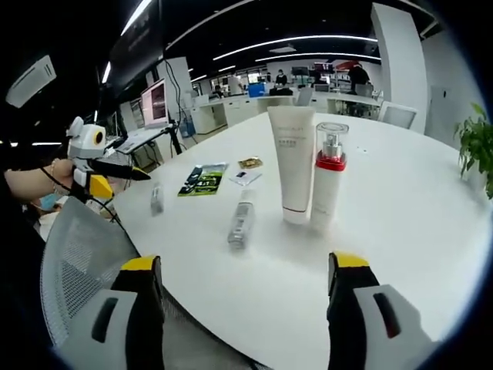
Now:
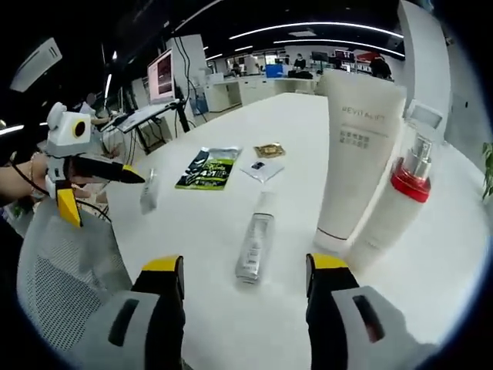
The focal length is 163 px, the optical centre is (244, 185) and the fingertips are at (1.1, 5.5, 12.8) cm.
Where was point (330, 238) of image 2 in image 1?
[292, 212]
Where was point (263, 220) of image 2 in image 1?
[245, 206]
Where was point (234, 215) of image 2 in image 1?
[225, 209]
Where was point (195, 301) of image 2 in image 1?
[198, 270]
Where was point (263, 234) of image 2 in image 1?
[245, 215]
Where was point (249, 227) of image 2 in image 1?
[236, 211]
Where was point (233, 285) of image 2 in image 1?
[227, 252]
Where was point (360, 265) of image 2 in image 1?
[320, 230]
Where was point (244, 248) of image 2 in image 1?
[232, 224]
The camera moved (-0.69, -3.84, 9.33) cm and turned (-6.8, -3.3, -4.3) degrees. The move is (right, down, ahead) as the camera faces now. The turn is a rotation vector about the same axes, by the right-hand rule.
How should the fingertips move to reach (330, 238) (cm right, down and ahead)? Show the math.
Same point in image 1: (292, 212)
Lens distortion: too large to triangulate
Depth: about 15.8 cm
Right of the camera: about 9.6 cm
Down from the camera: about 5.9 cm
From the fingertips = (right, down, depth) - fingertips = (9.6, 5.9, 15.8) - (1.1, 5.5, 12.8) = (8.5, 0.4, 3.0) cm
Would closing now pinch that exact spot? no
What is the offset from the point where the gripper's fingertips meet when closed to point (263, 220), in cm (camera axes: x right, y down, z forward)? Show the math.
Same point in image 1: (245, 206)
Lens distortion: small
Corrected for the turn = (245, 206) rotated by (6.8, 3.3, 4.3) degrees = (254, 187)
Shift in y = 187 - 220 = -33 px
Pixels from centre = 187 - 185 = 2 px
Depth = (focal length * move down - pixels from centre * move ahead) / shift = (163 * (-3.84) - 2 * 9.33) / (-33) = (-625.92 - 18.66) / (-33) = -644.58 / (-33) = 19.5 cm
Right of the camera = (x - centre x) * depth / focal length = (263 - 244) * 19.5 / 163 = 2.3 cm
Down from the camera = (y - centre y) * depth / focal length = (220 - 185) * 19.5 / 163 = 4.2 cm
From the fingertips = (right, down, depth) - fingertips = (2.3, 4.2, 19.5) - (1.1, 5.5, 12.8) = (1.2, -1.3, 6.7) cm
Would closing now pinch that exact spot? no
